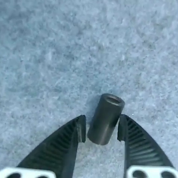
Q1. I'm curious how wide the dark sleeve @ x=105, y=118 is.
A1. 17 mm.

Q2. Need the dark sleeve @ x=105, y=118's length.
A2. 36 mm.

